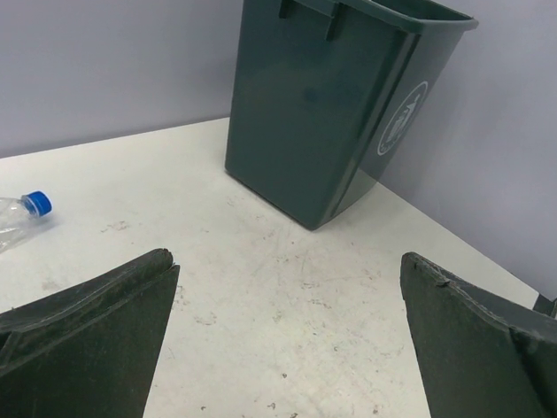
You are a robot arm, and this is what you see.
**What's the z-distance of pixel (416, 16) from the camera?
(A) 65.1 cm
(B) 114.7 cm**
A

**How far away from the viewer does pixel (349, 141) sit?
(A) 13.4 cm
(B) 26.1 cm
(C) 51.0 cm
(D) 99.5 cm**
C

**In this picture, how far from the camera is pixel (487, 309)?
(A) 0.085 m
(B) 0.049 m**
A

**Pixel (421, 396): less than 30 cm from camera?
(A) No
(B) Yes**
A

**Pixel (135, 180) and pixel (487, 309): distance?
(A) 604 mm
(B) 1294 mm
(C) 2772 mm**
A

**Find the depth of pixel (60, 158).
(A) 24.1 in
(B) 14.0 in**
A

